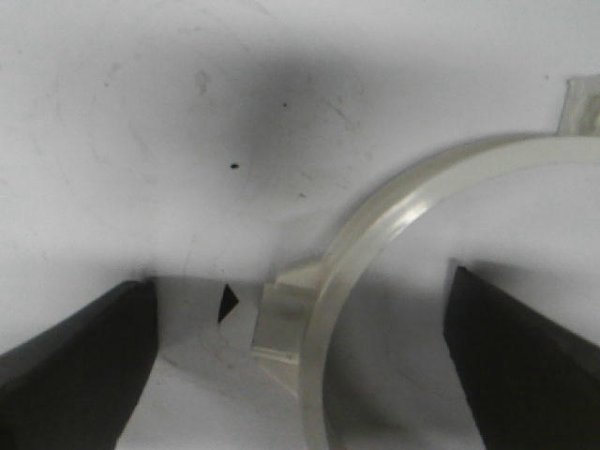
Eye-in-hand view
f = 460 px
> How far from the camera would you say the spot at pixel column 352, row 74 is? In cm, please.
12 cm
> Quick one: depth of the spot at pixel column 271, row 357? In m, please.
0.13 m
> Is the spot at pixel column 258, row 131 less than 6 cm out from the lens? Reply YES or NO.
NO
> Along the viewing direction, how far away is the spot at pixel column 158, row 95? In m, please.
0.12 m
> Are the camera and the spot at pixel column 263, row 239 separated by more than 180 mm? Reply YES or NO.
NO
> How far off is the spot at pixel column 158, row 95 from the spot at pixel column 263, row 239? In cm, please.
5 cm
